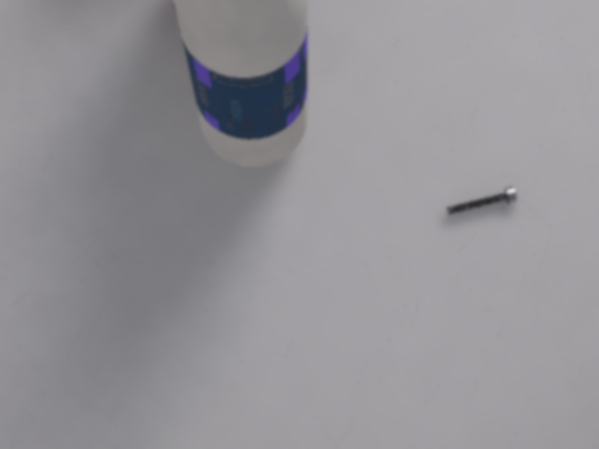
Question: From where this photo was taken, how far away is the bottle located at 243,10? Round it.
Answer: 19 inches

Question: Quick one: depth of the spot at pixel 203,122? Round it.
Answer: 24 inches

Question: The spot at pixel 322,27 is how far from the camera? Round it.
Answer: 26 inches

